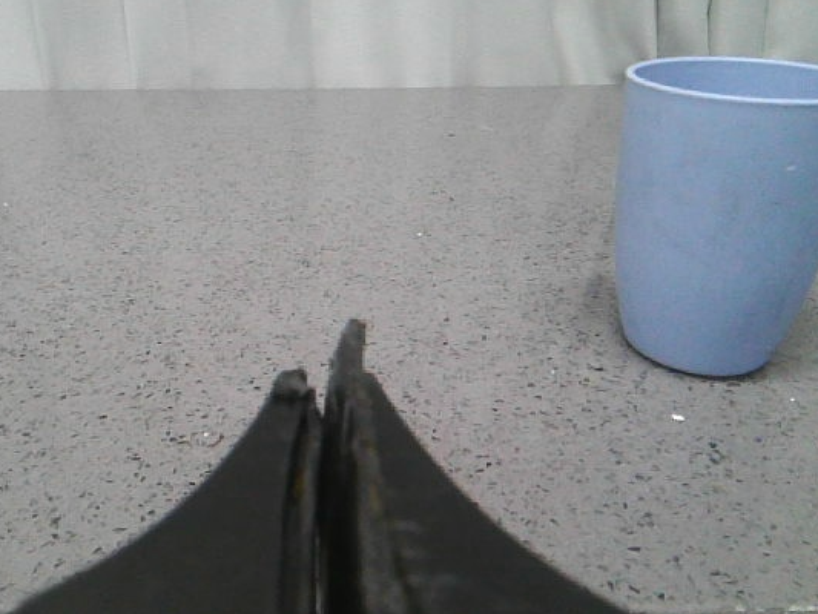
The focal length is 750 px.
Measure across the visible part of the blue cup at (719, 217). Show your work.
Physical size: about 12.1 cm
Edges: (719, 57), (719, 376)
Size in the image = 376 - 57 = 319 px
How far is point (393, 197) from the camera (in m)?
0.467
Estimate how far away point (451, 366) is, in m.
0.289
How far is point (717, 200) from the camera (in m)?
0.245
